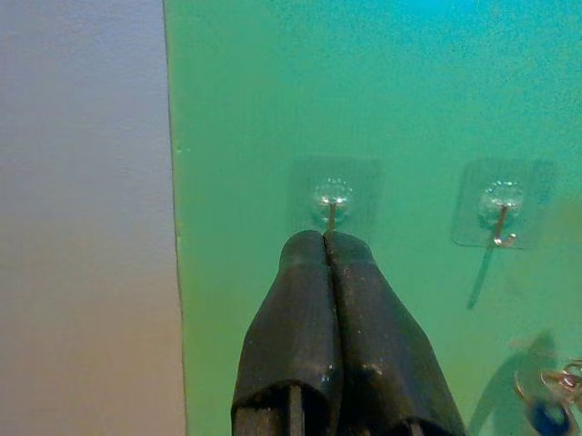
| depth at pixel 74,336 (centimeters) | 28.2 |
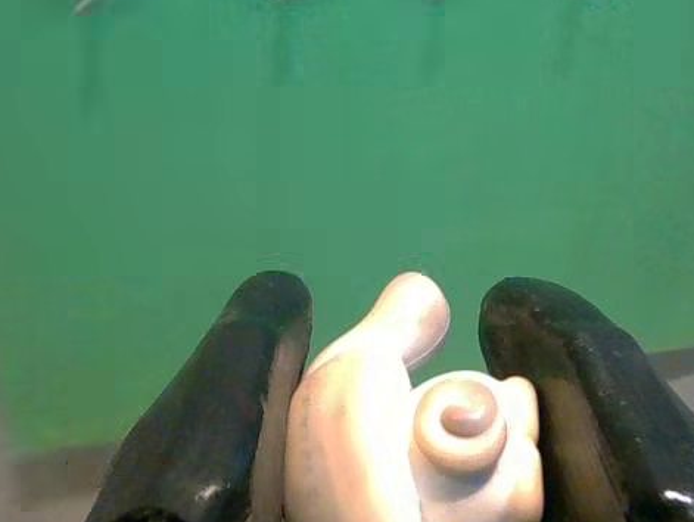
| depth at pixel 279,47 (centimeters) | 32.5 |
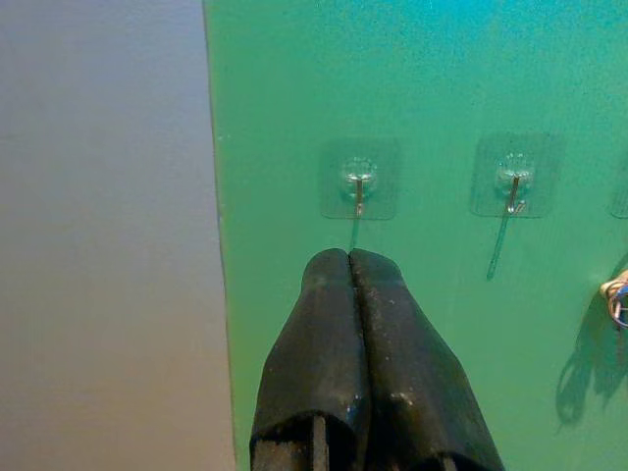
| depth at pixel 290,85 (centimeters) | 25.7 |
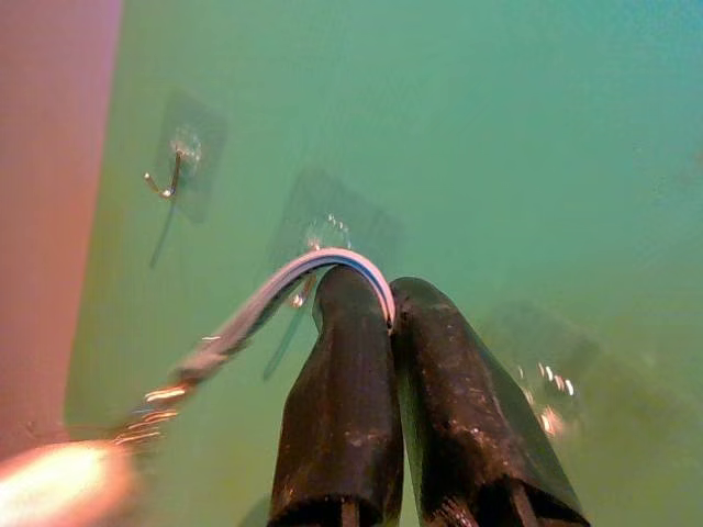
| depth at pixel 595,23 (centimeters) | 11.8 |
